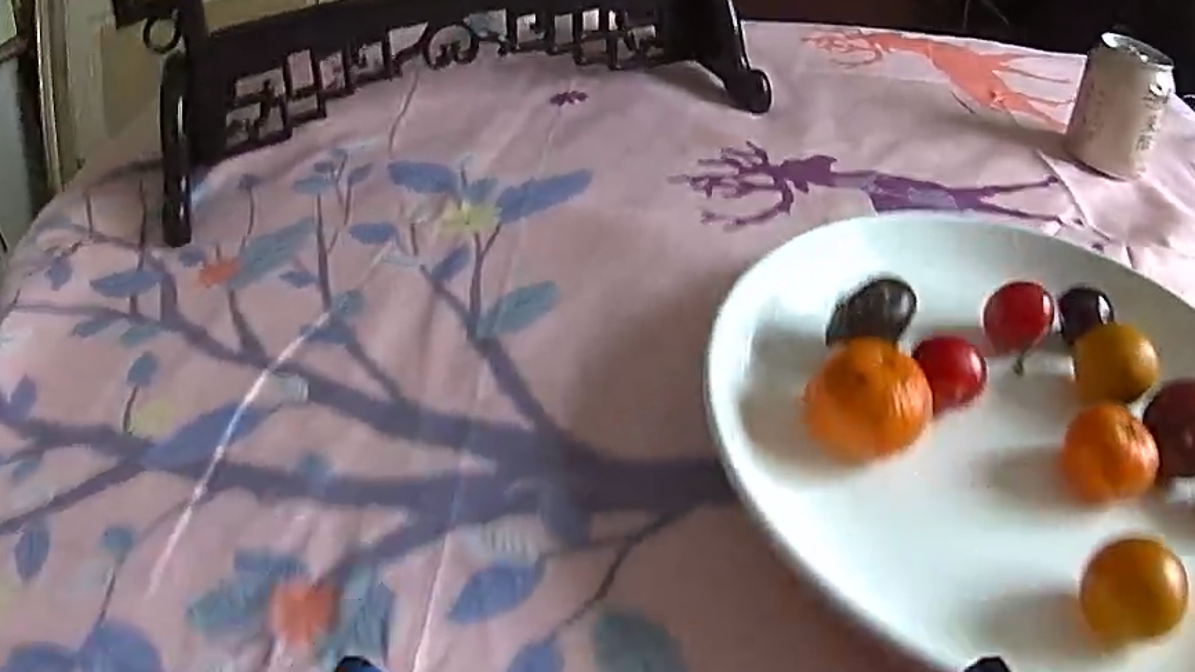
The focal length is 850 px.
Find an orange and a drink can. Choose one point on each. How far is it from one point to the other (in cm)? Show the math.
Orange: pixel (871, 400), depth ≈ 27.9 cm
Drink can: pixel (1123, 94), depth ≈ 46.3 cm
Gap in the image plane ≈ 31.1 cm
Depth gap = 46.3 - 27.9 = 18.4 cm
Distance = √(gap in the image plane² + depth gap²) = √(31.1² + 18.4²) = 36.1 cm
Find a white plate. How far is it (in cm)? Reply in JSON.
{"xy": [955, 549], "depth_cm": 27.5}
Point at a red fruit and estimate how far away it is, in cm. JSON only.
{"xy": [955, 369], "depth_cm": 30.4}
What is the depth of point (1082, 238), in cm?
42.9
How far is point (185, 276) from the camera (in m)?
0.389
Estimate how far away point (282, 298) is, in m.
0.371
